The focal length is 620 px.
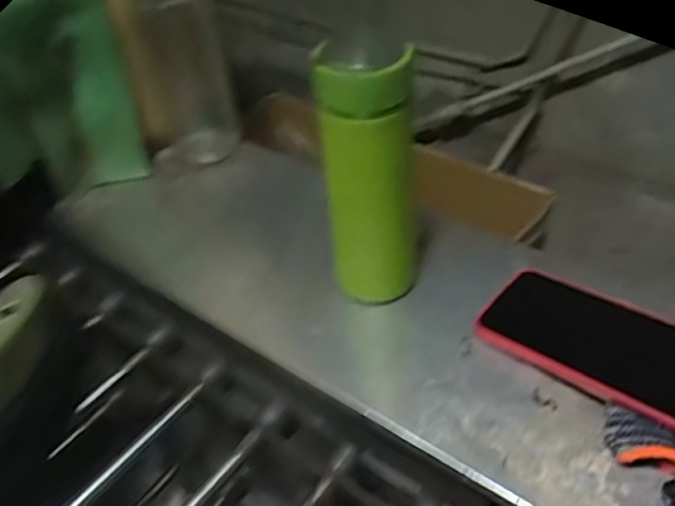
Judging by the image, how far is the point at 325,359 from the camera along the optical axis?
449 mm

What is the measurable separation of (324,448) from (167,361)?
0.524 feet

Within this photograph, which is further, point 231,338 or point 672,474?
point 231,338

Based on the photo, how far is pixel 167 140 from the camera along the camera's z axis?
0.64 metres

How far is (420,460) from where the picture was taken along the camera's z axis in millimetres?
392

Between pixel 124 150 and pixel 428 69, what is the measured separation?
0.75 meters

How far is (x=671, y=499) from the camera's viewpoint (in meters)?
0.35

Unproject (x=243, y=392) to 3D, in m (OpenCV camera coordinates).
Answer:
(-0.073, 0.108, 0.482)

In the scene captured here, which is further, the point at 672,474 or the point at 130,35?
the point at 130,35

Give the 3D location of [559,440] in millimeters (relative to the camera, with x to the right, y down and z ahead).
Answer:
(139, 117, 389)

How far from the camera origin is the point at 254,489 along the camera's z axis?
2.220ft

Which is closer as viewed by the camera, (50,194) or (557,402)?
(557,402)

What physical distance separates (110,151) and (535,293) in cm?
42.6

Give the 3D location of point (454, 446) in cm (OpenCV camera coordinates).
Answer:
(7.4, 12.2, 39.0)

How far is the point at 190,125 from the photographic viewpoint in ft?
2.06

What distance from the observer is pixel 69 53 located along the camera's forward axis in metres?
0.55

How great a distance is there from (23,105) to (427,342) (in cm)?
39.1

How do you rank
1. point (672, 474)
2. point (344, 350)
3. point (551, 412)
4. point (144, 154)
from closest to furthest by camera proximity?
point (672, 474), point (551, 412), point (344, 350), point (144, 154)

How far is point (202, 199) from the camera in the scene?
0.66m

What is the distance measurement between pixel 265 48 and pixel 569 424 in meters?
1.07

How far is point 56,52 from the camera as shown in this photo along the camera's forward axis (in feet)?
1.80

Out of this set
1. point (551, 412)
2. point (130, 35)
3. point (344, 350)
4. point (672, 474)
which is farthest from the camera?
point (130, 35)

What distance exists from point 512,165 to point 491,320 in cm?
104.2
